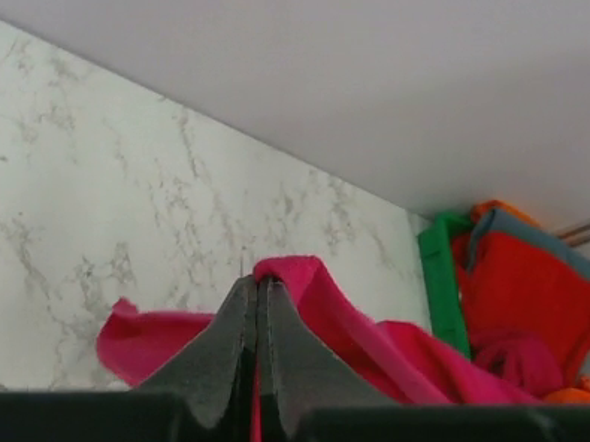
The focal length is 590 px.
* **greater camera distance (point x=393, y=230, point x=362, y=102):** Point x=393, y=230.
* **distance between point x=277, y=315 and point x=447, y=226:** 85cm.
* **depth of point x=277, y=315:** 11cm.
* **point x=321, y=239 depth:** 82cm.
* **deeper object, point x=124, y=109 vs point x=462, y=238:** Point x=462, y=238.
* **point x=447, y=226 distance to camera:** 93cm.
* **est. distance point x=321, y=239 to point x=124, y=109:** 32cm.
